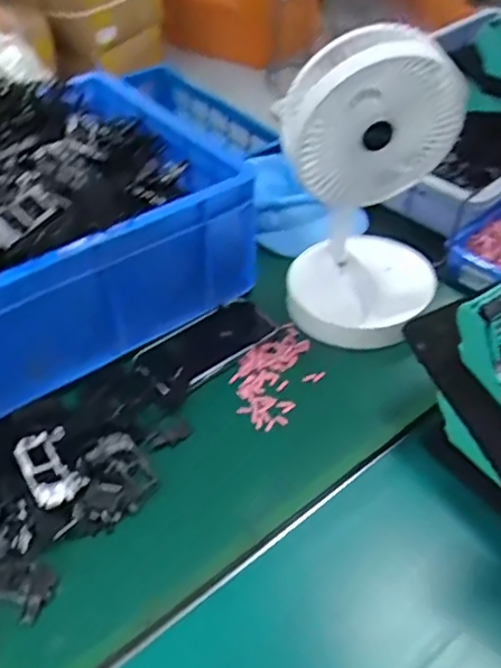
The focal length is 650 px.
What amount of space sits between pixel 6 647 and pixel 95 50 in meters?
2.506

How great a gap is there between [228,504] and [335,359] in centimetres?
19.4

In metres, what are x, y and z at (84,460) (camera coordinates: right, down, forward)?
(-0.150, 0.114, 0.584)

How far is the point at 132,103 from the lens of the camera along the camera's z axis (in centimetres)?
79.8

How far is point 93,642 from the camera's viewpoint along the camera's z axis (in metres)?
0.494

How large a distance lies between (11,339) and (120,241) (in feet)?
0.456

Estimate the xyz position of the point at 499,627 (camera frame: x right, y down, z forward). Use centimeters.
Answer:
(20.9, 24.6, 54.0)

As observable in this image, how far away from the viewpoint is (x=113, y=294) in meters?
0.638

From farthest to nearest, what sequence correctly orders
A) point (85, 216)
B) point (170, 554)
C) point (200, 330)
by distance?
1. point (200, 330)
2. point (85, 216)
3. point (170, 554)

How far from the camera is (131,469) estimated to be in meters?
0.589

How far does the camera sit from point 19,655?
479 millimetres

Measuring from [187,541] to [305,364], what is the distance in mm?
217

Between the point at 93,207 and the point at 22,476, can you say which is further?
the point at 93,207

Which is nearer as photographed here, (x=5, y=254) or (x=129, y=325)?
(x=5, y=254)

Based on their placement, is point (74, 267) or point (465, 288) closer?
point (74, 267)

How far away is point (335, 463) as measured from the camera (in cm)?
60.4

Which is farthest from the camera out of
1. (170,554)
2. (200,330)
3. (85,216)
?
(200,330)

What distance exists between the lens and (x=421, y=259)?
727 millimetres

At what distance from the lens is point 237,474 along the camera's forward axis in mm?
601

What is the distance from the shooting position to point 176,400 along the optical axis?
0.643 metres

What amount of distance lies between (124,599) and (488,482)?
0.325m

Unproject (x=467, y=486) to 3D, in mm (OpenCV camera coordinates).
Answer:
(194, 137, 579)

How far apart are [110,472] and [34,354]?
146 millimetres
